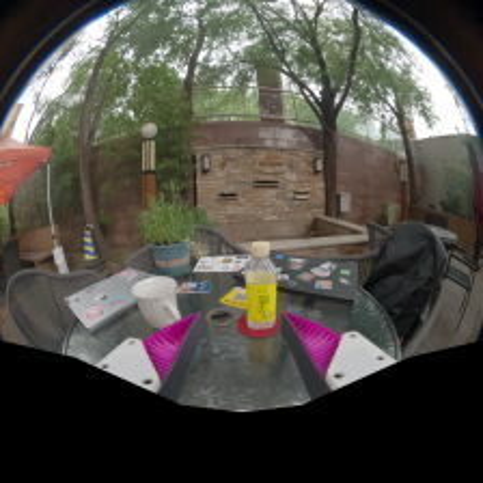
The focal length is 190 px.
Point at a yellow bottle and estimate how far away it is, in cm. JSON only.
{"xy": [259, 277], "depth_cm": 27.1}
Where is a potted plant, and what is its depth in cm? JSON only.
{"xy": [173, 253], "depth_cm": 53.0}
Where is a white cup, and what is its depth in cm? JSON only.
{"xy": [162, 305], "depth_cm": 27.5}
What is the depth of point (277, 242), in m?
2.726
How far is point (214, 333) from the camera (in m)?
0.273
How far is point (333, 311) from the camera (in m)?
0.321
